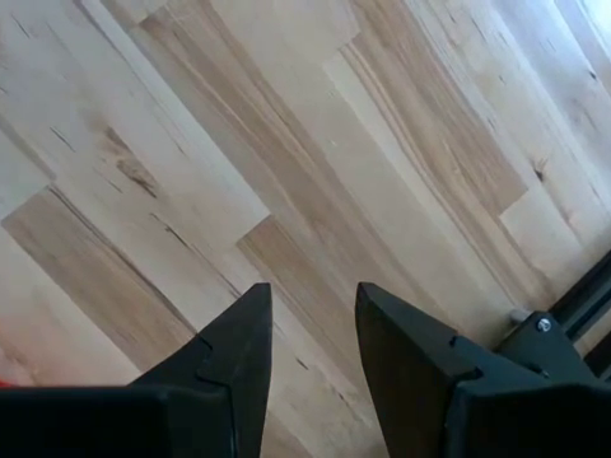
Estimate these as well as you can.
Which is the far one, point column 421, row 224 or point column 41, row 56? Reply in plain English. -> Point column 421, row 224 is deeper.
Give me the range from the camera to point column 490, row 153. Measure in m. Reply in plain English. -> Estimated at 0.316 m.
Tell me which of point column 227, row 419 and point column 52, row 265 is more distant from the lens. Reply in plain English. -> The farther one is point column 52, row 265.
